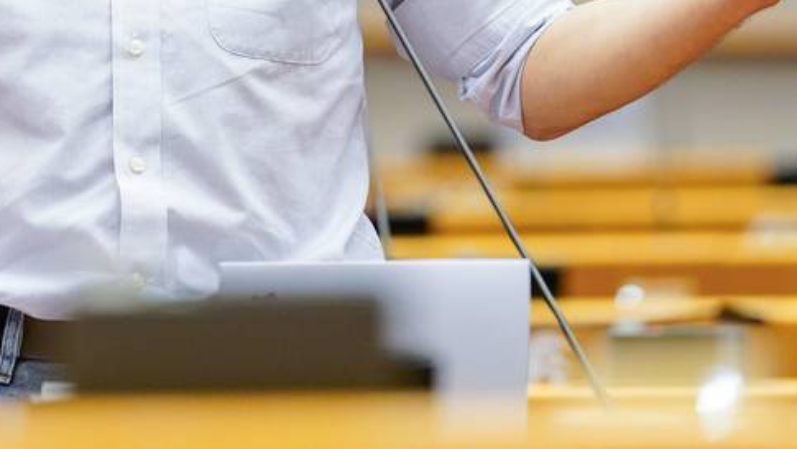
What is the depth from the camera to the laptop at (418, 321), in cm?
606.9
